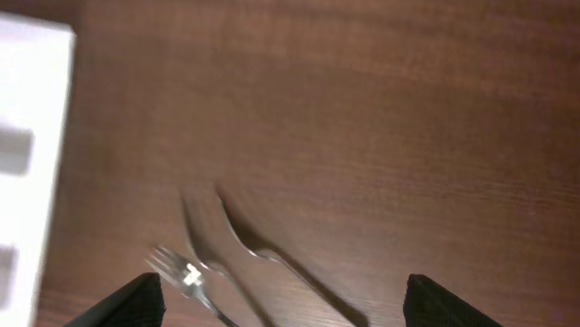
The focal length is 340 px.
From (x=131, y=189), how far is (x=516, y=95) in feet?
1.226

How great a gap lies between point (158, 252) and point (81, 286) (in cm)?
7.7

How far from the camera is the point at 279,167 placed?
0.309m

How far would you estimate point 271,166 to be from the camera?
0.308 metres

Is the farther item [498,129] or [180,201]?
[498,129]

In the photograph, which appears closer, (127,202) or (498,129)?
(127,202)

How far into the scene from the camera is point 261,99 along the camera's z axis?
30.8 cm

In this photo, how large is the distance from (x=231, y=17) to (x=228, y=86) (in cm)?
6.4

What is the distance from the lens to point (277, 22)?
31.0cm

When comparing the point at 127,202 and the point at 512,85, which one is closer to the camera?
the point at 127,202

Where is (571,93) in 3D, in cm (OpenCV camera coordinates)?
(27.1, -6.8, 32.9)

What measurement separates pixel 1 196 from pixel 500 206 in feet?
1.513

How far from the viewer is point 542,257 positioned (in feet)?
1.070

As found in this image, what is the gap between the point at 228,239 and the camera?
0.994ft

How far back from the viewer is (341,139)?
31.3 cm

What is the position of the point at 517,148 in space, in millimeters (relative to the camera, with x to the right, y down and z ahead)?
(218, -15, 325)

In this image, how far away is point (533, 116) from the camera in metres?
0.326

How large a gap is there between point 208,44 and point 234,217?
0.159m

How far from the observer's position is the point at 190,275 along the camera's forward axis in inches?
11.86

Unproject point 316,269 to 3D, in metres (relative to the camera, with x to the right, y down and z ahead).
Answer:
(0.025, 0.099, 0.310)

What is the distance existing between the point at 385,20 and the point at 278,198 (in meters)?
0.195
